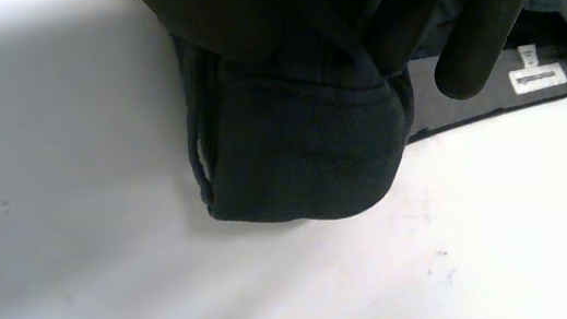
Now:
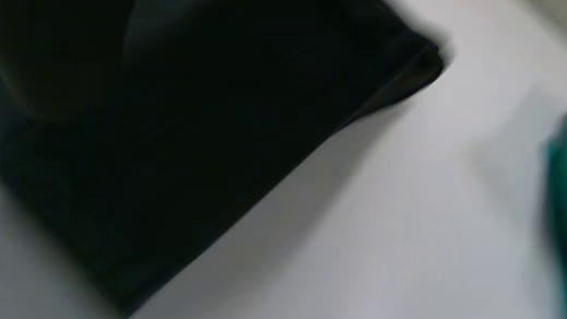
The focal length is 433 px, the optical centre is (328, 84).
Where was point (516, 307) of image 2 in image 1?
out of view
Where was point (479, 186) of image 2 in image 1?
out of view
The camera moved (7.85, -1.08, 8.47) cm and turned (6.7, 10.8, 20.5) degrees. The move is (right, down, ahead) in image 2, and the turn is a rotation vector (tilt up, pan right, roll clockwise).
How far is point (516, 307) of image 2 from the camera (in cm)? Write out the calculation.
In image 1: out of view, so can't triangulate
Depth ≈ 22.4 cm
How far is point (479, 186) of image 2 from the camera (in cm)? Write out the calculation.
In image 1: out of view, so can't triangulate
Depth ≈ 27.3 cm
